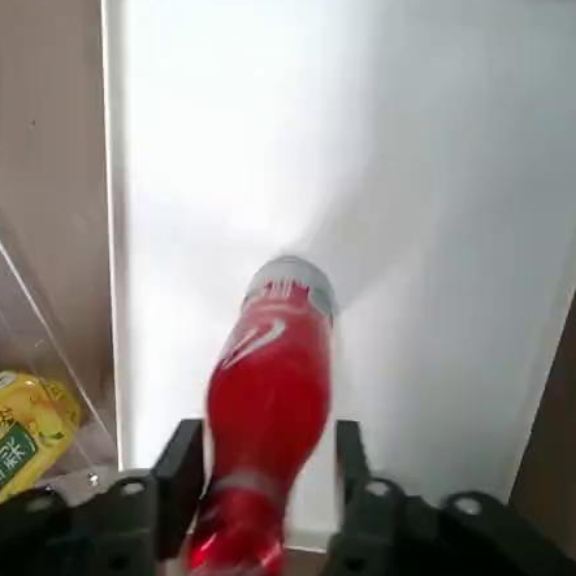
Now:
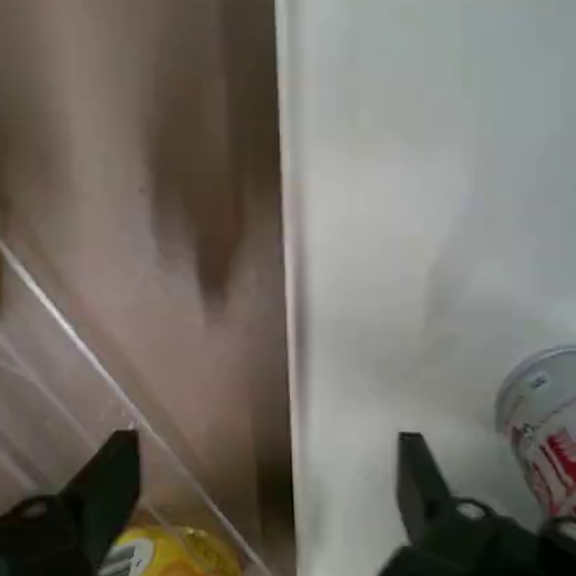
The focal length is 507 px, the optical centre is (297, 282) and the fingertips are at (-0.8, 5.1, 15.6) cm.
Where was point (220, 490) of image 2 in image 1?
[73, 350]
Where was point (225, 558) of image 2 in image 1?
[69, 400]
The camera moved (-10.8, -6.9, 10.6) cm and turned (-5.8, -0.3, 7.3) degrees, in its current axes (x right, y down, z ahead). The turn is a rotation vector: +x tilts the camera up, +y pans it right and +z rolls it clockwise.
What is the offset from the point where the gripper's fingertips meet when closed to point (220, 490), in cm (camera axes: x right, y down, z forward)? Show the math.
Same point in image 1: (73, 350)
Lens distortion: small
With the camera's turn undone = (73, 350) rotated by (5.8, 0.3, -7.3) degrees = (86, 326)
Shift in y = 326 - 490 = -164 px
Pixels from centre = 326 - 282 = 44 px
Depth = (focal length * move down - pixels from centre * move ahead) / shift = (507 * (-6.9) - 44 * 10.6) / (-164) = (-3498.3 - 466.4) / (-164) = -3964.7 / (-164) = 24.2 cm
Right of the camera = (x - centre x) * depth / focal length = (220 - 297) * 24.2 / 507 = -3.7 cm
Down from the camera = (y - centre y) * depth / focal length = (490 - 282) * 24.2 / 507 = 9.9 cm
From the fingertips = (right, down, depth) - fingertips = (-3.7, 9.9, 24.2) - (-0.8, 5.1, 15.6) = (-2.9, 4.8, 8.6) cm
Would the fingertips close on that exact spot? no
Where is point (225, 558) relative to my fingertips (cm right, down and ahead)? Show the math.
Same point in image 1: (69, 400)
Lens distortion: small
With the camera's turn undone = (69, 400) rotated by (5.8, 0.3, -7.3) degrees = (90, 374)
Shift in y = 374 - 558 = -184 px
Pixels from centre = 374 - 282 = 92 px
Depth = (focal length * move down - pixels from centre * move ahead) / shift = (507 * (-6.9) - 92 * 10.6) / (-184) = (-3498.3 - 975.2) / (-184) = -4473.5 / (-184) = 24.3 cm
Right of the camera ~ -3.5 cm
Down from the camera ~ 13.4 cm
From the fingertips = (right, down, depth) - fingertips = (-3.5, 13.4, 24.3) - (-0.8, 5.1, 15.6) = (-2.7, 8.3, 8.7) cm
Would the fingertips close on that exact spot? no
